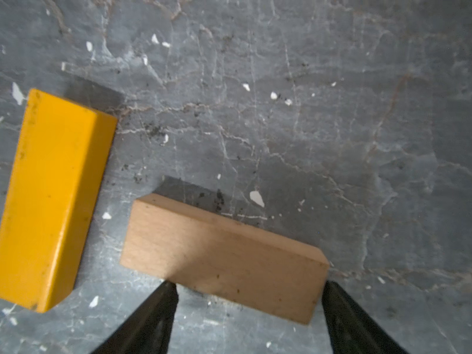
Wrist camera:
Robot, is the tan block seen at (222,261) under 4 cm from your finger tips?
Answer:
Yes.
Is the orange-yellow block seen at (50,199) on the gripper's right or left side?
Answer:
left
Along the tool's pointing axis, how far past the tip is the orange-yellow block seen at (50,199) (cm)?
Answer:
1.0
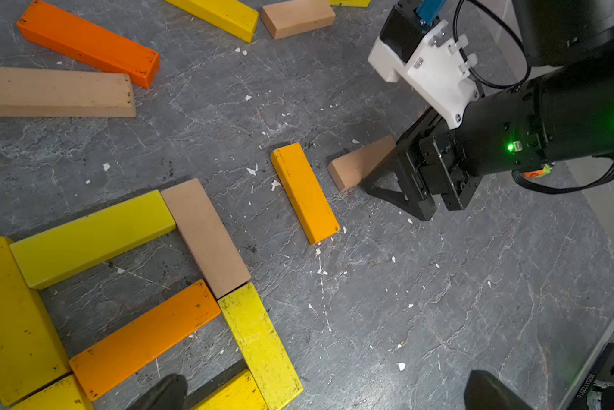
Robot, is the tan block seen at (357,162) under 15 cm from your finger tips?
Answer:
No.
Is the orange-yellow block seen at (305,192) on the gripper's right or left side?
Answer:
left
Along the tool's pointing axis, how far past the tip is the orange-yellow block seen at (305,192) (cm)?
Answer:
19.2
